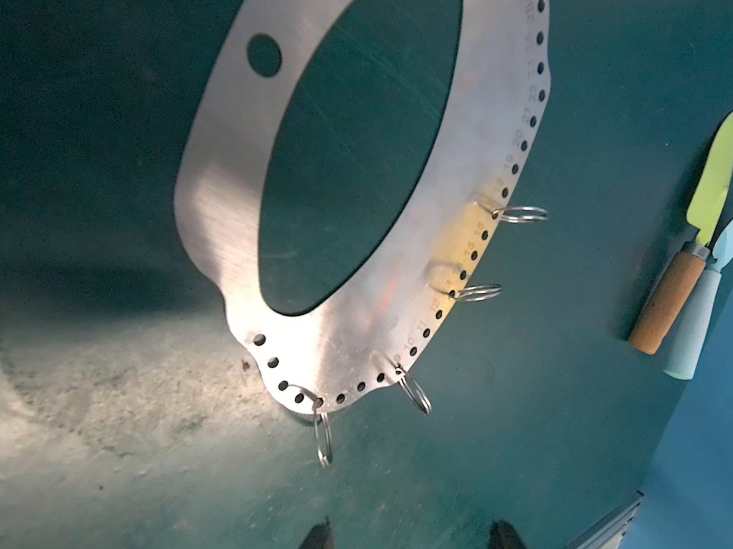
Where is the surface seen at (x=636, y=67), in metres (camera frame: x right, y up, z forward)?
(0.138, 0.098, 0.200)

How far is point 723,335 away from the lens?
49.6 centimetres

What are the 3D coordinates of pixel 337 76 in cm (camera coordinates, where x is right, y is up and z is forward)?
(-0.7, 5.2, 12.2)

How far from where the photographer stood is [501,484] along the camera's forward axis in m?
0.27

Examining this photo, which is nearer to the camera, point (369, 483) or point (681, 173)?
point (369, 483)

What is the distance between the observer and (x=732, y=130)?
0.29 meters

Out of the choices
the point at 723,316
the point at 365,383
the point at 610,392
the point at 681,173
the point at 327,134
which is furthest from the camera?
the point at 723,316

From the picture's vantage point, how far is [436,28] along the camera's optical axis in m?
0.13

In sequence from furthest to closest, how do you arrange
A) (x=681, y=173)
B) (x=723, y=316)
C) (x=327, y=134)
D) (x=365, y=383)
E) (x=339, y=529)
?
(x=723, y=316) > (x=681, y=173) > (x=339, y=529) > (x=365, y=383) > (x=327, y=134)

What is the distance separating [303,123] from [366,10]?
35 millimetres

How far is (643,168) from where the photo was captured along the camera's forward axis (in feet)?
0.78

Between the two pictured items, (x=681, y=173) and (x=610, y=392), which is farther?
(x=610, y=392)

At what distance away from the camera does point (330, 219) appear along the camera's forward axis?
0.14 metres

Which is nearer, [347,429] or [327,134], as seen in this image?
[327,134]

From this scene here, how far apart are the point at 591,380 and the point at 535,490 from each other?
0.10 m

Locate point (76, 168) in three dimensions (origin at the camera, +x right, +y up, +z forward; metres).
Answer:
(-0.062, 0.021, 0.098)

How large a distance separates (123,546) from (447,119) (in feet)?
0.56

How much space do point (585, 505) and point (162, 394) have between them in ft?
1.55

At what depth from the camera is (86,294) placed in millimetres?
105

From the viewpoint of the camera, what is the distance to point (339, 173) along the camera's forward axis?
0.13m

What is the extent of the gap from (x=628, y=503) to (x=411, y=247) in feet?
2.05

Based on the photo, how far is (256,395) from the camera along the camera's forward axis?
0.457ft

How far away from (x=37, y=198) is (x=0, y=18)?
0.03 m
